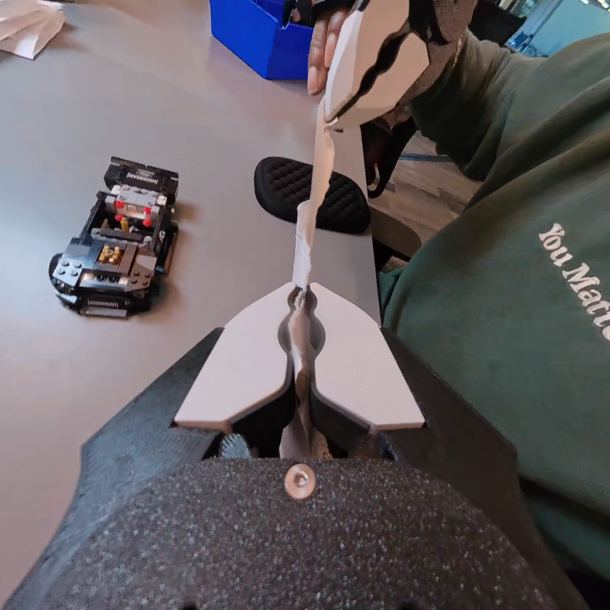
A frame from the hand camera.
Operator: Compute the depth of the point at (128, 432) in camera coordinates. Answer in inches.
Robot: 2.4 inches
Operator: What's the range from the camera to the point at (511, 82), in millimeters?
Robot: 318 millimeters
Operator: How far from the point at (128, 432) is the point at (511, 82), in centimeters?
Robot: 50.0 centimeters
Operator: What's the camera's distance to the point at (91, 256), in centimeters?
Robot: 20.9 centimeters
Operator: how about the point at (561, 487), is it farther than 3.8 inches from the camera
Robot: yes
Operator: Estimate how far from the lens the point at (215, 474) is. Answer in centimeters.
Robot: 5.0 centimeters
